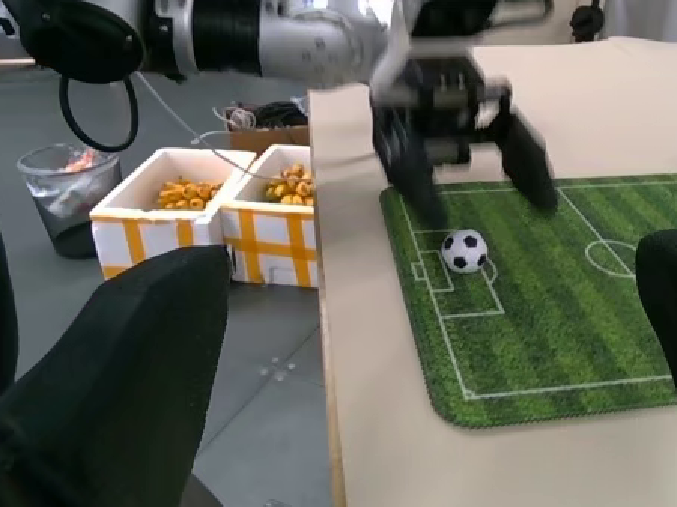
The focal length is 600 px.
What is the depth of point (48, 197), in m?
1.559
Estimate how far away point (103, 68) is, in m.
0.350
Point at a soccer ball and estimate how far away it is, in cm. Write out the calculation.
Location: (464, 250)
Edge pixels: (441, 251), (486, 251)
Size in pixels = 486 − 441 = 45 px
Real size ≈ 2.2 cm
Distance = focal length × real size ÷ size in pixels = 600 × 2.2 ÷ 45 = 29.3 cm
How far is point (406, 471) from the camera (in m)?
0.199
